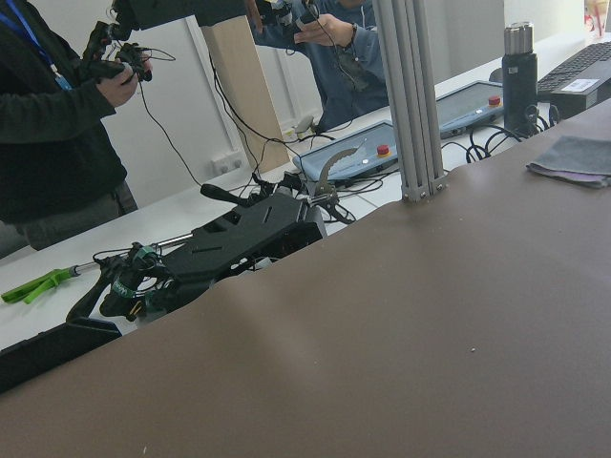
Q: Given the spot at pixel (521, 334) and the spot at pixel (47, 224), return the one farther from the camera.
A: The spot at pixel (47, 224).
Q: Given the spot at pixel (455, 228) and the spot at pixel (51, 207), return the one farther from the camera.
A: The spot at pixel (51, 207).
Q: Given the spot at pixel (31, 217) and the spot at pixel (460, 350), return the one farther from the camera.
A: The spot at pixel (31, 217).
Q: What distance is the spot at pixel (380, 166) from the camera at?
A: Approximately 41.1 inches.
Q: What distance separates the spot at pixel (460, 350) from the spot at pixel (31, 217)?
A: Approximately 44.8 inches.
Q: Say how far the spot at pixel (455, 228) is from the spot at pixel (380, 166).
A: Approximately 17.8 inches.
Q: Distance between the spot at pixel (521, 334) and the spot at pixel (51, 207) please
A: Approximately 45.4 inches.
